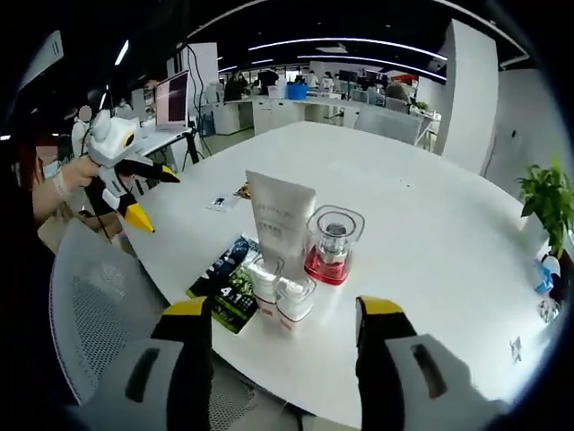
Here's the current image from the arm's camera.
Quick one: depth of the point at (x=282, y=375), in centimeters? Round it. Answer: 16
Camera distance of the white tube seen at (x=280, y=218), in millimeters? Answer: 147
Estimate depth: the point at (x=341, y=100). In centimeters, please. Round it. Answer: 281
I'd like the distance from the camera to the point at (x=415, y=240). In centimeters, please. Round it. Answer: 32
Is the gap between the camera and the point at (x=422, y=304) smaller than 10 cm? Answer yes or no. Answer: No
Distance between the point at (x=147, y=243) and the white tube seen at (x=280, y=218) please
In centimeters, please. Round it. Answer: 36
